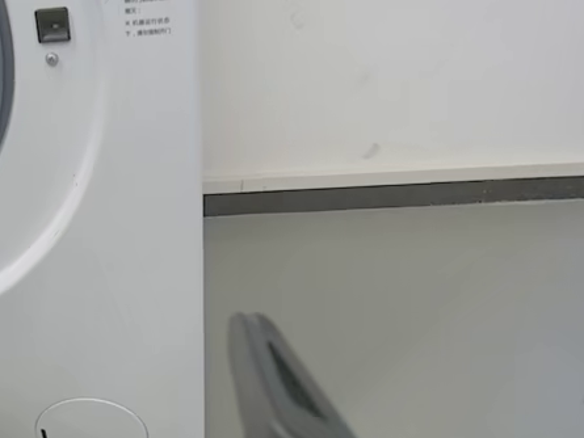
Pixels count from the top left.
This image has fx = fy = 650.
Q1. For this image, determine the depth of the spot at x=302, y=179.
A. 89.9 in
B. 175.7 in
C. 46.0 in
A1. C.

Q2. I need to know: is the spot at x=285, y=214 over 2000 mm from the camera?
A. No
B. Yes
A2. A.

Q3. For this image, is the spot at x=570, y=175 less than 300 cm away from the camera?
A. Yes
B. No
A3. A.

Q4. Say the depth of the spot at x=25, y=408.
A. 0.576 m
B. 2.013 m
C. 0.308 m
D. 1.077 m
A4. A.

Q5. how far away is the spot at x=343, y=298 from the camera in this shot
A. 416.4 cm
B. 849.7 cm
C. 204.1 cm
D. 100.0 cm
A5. D.

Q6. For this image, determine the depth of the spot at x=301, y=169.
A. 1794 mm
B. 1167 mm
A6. B.

